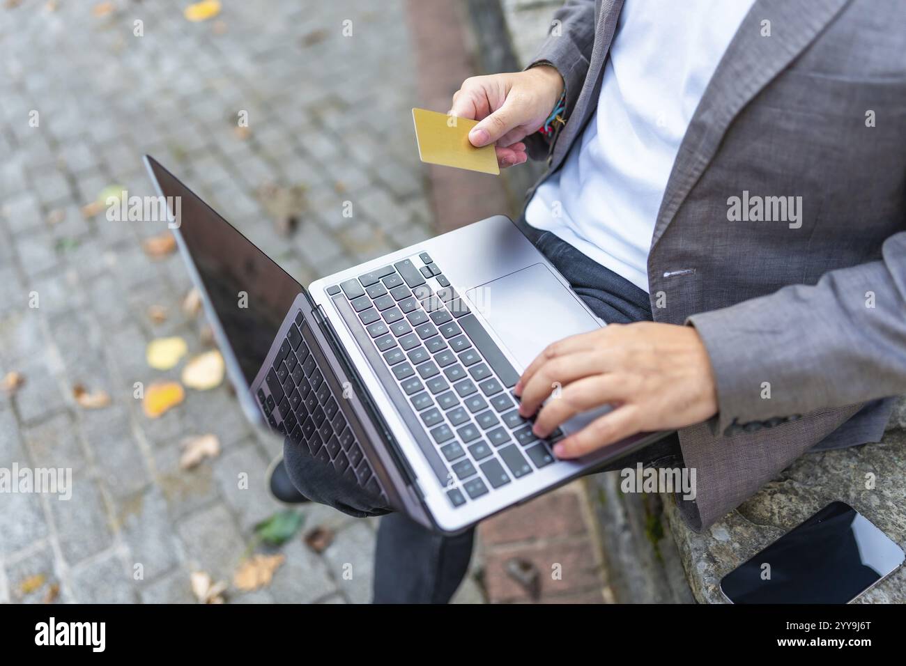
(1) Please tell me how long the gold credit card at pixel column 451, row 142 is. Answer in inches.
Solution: About 3.0in.
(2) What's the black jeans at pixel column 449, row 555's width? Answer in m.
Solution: About 0.334m.
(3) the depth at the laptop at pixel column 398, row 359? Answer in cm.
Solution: About 72.6cm.
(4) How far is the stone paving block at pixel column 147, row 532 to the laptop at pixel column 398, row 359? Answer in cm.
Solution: About 46.6cm.
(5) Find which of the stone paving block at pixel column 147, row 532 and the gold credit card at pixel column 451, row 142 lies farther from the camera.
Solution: The stone paving block.
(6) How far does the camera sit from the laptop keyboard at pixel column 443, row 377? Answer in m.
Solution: About 0.714m.
